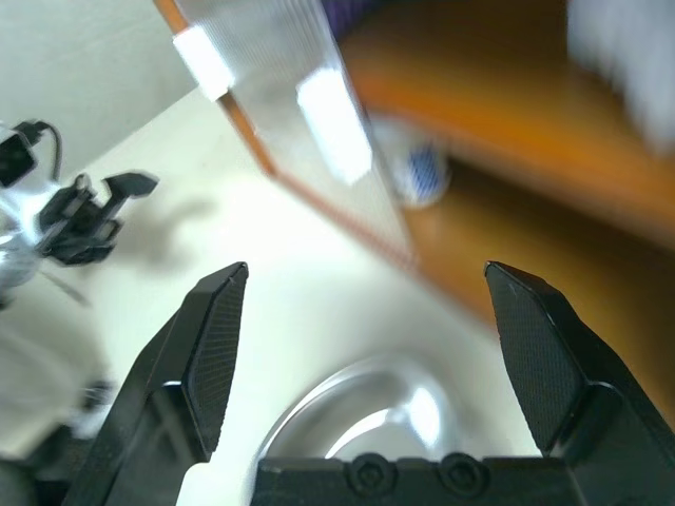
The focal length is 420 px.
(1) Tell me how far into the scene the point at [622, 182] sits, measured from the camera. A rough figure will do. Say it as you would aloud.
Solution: six inches
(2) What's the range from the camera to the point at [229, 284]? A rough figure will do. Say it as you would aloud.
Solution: four inches
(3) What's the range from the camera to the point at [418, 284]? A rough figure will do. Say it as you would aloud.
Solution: fourteen inches
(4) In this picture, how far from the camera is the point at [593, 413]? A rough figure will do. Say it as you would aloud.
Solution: three inches
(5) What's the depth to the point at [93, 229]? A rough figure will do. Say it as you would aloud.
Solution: sixteen inches
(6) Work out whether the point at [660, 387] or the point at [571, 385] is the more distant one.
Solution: the point at [660, 387]
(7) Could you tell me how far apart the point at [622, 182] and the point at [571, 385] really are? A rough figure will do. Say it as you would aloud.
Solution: four inches
